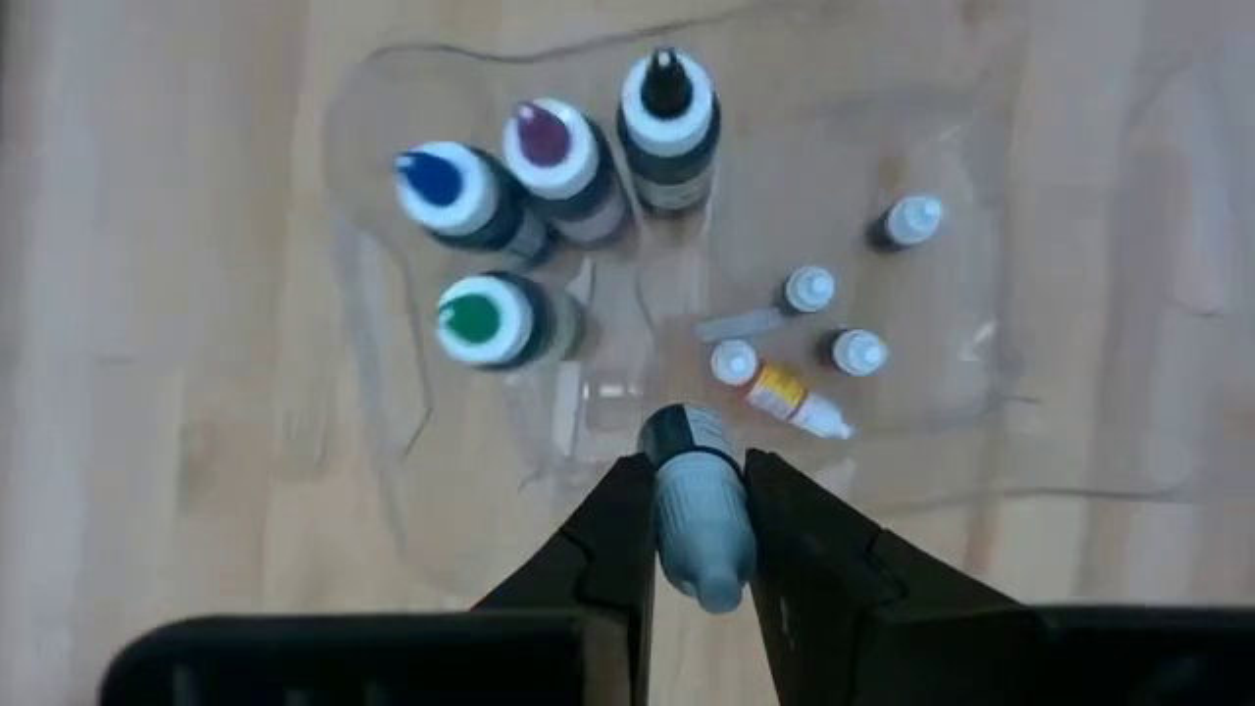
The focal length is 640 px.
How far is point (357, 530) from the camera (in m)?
0.303
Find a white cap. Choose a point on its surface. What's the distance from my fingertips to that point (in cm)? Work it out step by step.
Where the fingertips would meet: pixel (691, 470), depth ≈ 11.0 cm
White cap: pixel (859, 352), depth ≈ 24.1 cm
Ahead = object depth - fingertip depth = 24.1 - 11.0 = 13.1 cm
Right of the fingertips ≈ 7.6 cm
Down from the fingertips ≈ -2.2 cm
Straight-line distance = √(ahead² + right² + down²) = √(13.1² + 7.6² + (-2.2)²) = 15.3 cm
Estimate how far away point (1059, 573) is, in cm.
27.4
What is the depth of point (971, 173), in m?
0.276
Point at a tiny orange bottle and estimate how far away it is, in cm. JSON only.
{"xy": [769, 385], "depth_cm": 26.5}
